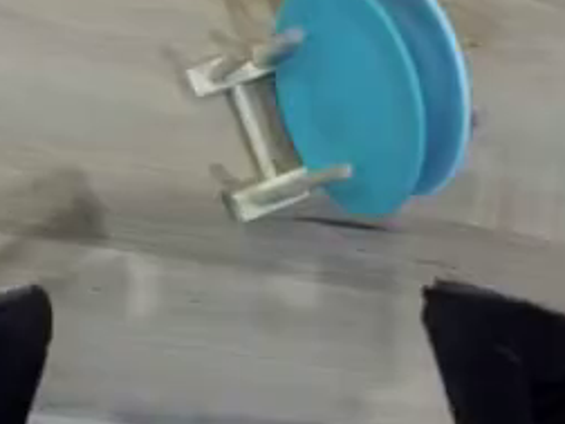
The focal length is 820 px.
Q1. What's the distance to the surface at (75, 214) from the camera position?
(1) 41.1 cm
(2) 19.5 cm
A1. 1

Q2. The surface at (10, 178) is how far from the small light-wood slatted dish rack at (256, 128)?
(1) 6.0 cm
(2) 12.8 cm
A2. 2

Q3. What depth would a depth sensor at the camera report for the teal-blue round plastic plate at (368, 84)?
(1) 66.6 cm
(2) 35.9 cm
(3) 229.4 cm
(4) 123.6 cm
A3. 2

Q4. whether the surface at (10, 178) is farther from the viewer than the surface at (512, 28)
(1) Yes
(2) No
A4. 2

